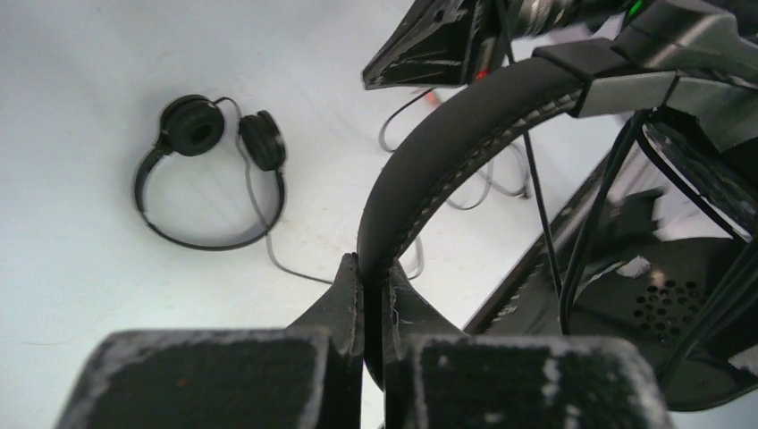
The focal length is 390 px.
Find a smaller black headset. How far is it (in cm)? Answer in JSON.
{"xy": [190, 133], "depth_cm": 42.5}
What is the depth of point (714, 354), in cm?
15.8
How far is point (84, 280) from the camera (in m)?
0.401
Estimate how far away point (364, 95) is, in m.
0.564
